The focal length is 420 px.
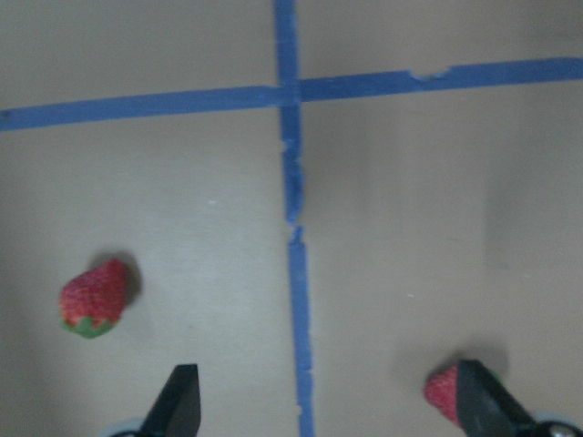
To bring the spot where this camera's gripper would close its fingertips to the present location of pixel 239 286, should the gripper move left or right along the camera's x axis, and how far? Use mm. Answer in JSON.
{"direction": "left", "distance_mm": 40}

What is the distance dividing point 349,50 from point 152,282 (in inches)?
5.93

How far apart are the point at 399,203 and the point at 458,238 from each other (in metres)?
0.03

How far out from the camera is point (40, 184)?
0.21m

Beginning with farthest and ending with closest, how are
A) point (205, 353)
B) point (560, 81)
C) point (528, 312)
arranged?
point (205, 353) > point (528, 312) > point (560, 81)

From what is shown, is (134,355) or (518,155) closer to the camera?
(518,155)

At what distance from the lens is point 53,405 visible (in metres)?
0.25

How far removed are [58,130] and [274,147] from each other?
105 mm

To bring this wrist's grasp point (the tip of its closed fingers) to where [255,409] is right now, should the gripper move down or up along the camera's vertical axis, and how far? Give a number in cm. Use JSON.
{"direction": "down", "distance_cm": 5.0}

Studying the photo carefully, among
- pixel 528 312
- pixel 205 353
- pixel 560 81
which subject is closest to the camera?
pixel 560 81

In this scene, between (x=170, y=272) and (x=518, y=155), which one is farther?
(x=170, y=272)

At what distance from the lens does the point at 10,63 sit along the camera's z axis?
0.20 meters

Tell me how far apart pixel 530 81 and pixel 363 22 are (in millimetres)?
76

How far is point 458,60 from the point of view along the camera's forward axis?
0.596 ft

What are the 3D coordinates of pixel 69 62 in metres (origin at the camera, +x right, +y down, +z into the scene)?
(-0.103, -0.073, 0.194)

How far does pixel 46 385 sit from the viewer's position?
247mm

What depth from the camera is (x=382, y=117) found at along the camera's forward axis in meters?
0.19

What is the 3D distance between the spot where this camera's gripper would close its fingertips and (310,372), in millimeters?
76

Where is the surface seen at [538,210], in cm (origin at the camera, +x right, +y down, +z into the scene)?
(11.5, -0.4, 19.8)

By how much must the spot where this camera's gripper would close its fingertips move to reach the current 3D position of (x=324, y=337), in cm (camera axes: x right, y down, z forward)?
(0.5, 0.5, 6.4)

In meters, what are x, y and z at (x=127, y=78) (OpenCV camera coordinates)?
(-0.076, -0.065, 0.194)

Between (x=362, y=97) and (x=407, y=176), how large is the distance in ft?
0.14

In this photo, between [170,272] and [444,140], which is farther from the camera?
[170,272]

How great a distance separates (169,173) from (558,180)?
182 millimetres

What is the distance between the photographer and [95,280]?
0.690ft

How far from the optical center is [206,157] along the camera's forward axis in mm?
202

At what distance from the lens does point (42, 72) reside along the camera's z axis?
7.72 inches
